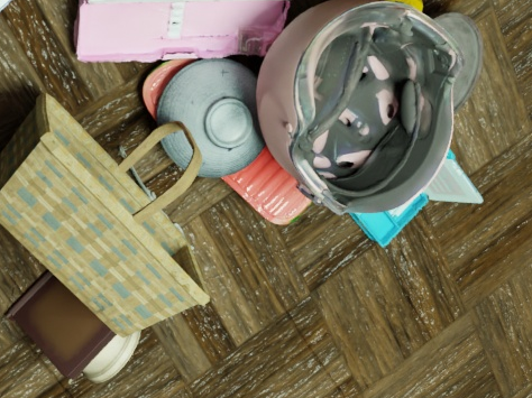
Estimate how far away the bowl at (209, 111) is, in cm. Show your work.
Edge pixels: (214, 58), (214, 178)
Actual span parallel to the image plane ≈ 13.2 cm
Span in pixels = 178 - 58 = 120 px
Focal length ≈ 1030 px
Depth = focal length × actual span / span in pixels = 1030 × 13.2 / 120 = 113.3 cm
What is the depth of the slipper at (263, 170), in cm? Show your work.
Edge pixels: (158, 65), (310, 204)
Actual span parallel to the image plane ≈ 24.1 cm
Span in pixels = √((310 - 158)² + (204 - 65)²) = 206 px
Depth = focal length × actual span / span in pixels = 1030 × 24.1 / 206 = 120.5 cm
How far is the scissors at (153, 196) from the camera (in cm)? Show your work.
Edge pixels: (118, 146), (185, 240)
Actual span parallel to the image plane ≈ 13.5 cm
Span in pixels = √((185 - 118)² + (240 - 146)²) = 115 px
Depth = focal length × actual span / span in pixels = 1030 × 13.5 / 115 = 120.9 cm
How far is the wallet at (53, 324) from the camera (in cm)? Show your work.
Edge pixels: (25, 291), (93, 358)
Actual span parallel to the image plane ≈ 10.7 cm
Span in pixels = √((93 - 25)² + (358 - 291)²) = 95 px
Depth = focal length × actual span / span in pixels = 1030 × 10.7 / 95 = 116.0 cm
